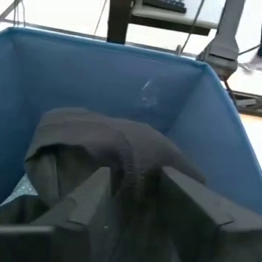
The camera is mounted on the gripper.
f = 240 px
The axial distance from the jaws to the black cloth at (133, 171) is 0.006 metres.
